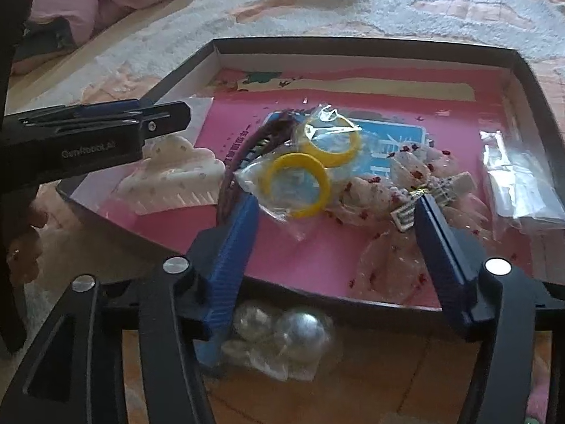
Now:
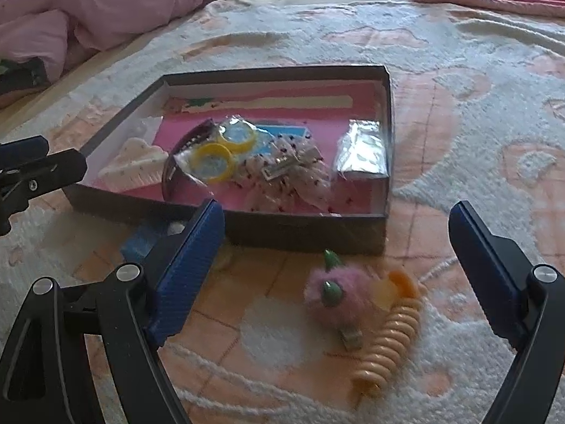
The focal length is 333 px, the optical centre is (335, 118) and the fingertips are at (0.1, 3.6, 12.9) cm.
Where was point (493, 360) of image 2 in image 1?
out of view
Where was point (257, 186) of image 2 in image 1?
[383, 237]
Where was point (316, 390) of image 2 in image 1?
out of view
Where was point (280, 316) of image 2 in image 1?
out of view
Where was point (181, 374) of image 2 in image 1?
out of view
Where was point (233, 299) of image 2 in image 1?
[349, 420]
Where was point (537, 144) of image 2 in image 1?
out of view
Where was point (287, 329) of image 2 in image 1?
out of view
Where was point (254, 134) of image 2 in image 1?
[357, 138]
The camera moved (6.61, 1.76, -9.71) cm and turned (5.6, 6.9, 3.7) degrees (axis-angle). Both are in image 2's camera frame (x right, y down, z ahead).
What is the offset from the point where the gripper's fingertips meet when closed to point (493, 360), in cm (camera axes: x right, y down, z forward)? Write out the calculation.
In image 1: out of view, so can't triangulate
Depth ≈ 12.7 cm
Right of the camera ≈ 8.4 cm
Down from the camera ≈ 12.9 cm
Offset = (right, down, depth) - fingertips = (8.4, 12.9, 12.7) - (0.1, 3.6, 12.9) = (8.3, 9.3, -0.2) cm
Would closing now pinch that exact spot? no
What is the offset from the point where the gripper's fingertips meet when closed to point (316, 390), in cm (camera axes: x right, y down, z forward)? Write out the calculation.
In image 1: out of view, so can't triangulate
Depth ≈ 12.4 cm
Right of the camera ≈ -1.0 cm
Down from the camera ≈ 13.5 cm
Offset = (right, down, depth) - fingertips = (-1.0, 13.5, 12.4) - (0.1, 3.6, 12.9) = (-1.1, 9.9, -0.5) cm
Would closing now pinch that exact spot? no
